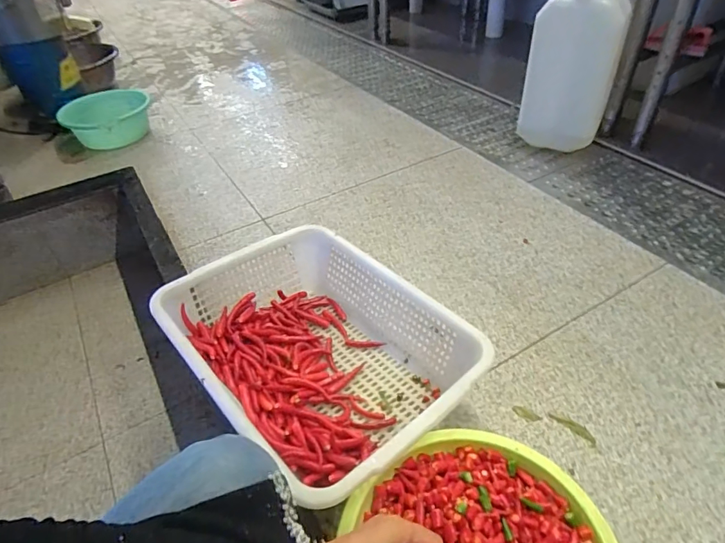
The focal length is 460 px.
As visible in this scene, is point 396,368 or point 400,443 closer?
point 400,443

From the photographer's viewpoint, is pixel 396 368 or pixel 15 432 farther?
pixel 15 432

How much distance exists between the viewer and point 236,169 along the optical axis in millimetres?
1204

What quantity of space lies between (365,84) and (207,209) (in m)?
0.784

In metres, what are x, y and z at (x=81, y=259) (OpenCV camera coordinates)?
(-0.753, -0.032, 1.239)

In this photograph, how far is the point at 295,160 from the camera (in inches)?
47.99

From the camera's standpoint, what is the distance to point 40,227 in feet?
3.866

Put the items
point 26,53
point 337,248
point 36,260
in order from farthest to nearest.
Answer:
point 26,53, point 36,260, point 337,248

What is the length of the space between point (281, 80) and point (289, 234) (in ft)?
3.645

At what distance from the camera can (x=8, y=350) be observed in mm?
1077

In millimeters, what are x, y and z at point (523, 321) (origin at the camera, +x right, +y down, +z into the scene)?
(275, 85, 792)

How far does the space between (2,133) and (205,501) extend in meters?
1.454

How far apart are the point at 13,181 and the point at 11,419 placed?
0.715 metres

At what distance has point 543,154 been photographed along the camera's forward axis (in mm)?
1177

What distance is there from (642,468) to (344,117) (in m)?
1.123

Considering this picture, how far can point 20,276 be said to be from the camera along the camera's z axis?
1196 millimetres

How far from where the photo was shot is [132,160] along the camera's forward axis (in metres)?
1.283

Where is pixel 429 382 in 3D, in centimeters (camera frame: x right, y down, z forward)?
(10.1, 16.7, 69.8)

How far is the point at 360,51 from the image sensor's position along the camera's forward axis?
183.8 cm

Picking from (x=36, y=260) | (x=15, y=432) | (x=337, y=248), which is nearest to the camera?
(x=337, y=248)

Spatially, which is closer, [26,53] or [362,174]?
[362,174]

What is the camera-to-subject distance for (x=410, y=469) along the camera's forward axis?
0.527 metres

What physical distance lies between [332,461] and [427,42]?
1.748 m
